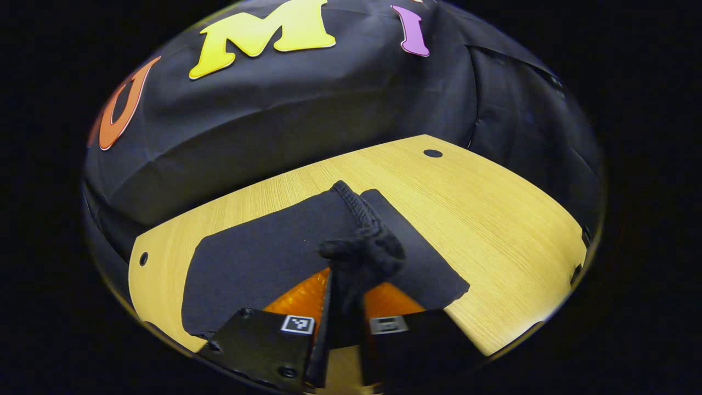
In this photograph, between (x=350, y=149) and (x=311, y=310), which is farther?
(x=350, y=149)

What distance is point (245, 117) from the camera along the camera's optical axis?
288 mm

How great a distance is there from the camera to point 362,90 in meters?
0.364

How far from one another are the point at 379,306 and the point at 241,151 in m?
0.418

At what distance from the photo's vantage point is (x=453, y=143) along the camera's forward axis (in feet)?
2.172

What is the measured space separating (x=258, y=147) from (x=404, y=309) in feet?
1.381

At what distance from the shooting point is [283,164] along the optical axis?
41.1cm

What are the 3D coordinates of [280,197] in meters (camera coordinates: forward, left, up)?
(0.332, 0.141, 0.009)

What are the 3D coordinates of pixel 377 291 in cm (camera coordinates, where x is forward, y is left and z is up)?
(10.4, -1.8, -7.0)

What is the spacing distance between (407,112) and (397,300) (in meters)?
0.560

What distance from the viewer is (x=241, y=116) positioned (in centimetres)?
28.3

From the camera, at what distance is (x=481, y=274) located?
0.531 feet

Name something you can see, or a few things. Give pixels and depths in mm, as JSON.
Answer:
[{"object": "pale wooden table", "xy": [493, 219], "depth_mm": 228}, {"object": "black cloth wall", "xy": [275, 126], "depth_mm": 336}, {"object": "jeans", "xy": [258, 263], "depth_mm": 191}]

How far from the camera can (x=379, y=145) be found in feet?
1.592

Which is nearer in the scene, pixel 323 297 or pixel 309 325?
pixel 309 325

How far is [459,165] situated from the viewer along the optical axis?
368 millimetres

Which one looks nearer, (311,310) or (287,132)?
(311,310)
